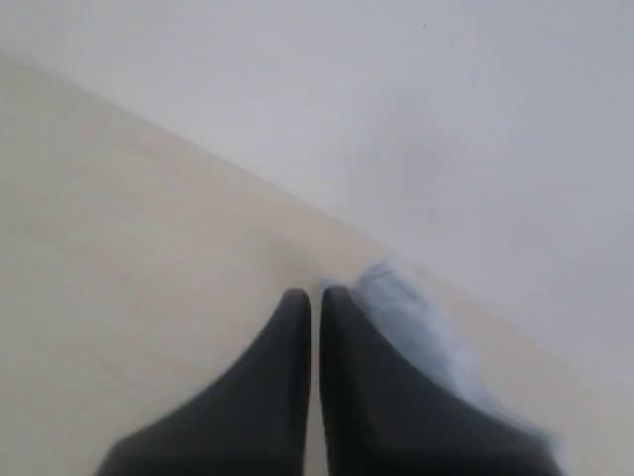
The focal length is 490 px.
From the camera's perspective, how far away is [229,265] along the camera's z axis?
486 millimetres

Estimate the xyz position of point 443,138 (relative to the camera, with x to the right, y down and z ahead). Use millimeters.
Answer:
(167, -101, 635)

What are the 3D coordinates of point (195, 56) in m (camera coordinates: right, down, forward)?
(-0.149, -0.199, 0.611)

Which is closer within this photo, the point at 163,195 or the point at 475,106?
the point at 163,195

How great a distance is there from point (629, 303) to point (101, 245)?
700 mm

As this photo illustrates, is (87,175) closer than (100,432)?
No

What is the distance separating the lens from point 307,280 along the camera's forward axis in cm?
56.3

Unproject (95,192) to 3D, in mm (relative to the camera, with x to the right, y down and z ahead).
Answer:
(-199, -21, 445)

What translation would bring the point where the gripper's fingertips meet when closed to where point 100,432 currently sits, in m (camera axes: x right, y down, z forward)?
(-0.124, 0.091, 0.161)

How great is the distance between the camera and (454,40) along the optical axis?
0.58 metres

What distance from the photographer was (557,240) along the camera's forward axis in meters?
0.67

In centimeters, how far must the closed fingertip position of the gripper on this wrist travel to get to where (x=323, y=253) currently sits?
52.4

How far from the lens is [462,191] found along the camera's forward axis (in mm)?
653

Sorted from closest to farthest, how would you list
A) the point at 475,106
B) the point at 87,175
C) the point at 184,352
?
the point at 184,352, the point at 87,175, the point at 475,106

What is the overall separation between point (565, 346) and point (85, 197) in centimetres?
66.0

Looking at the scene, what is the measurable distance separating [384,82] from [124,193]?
346 mm

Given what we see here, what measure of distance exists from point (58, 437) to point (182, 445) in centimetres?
26.4

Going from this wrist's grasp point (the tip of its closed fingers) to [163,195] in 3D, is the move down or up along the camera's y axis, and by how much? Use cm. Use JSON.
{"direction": "up", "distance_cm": 5.3}

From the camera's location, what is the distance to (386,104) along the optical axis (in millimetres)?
638

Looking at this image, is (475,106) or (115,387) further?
(475,106)

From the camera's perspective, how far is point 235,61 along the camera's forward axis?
61.4 cm

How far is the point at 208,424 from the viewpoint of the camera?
0.06 m

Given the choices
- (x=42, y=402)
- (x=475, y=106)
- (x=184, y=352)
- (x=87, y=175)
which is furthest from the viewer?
(x=475, y=106)

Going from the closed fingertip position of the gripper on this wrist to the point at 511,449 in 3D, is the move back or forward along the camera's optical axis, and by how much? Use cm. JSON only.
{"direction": "back", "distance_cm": 6.6}

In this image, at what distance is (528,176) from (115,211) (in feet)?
1.64

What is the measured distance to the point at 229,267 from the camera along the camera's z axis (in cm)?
48.3

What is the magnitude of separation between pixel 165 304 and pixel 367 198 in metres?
0.38
